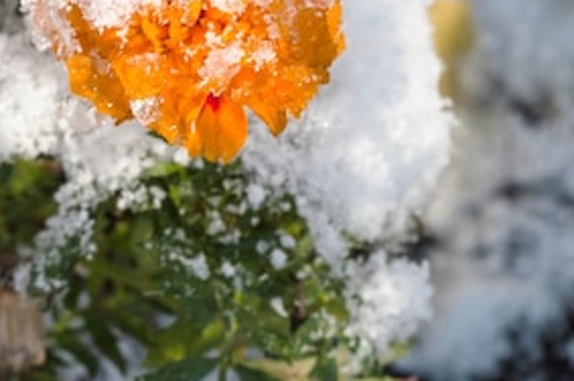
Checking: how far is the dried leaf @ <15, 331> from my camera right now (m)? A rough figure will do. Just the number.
0.40
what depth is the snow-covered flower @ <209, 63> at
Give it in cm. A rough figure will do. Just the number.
32
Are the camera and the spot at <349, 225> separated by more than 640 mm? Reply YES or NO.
NO
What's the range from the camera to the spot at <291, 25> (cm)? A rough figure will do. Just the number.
32
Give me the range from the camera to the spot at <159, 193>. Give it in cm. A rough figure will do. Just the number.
38
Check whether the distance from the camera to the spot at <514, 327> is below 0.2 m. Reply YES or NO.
NO
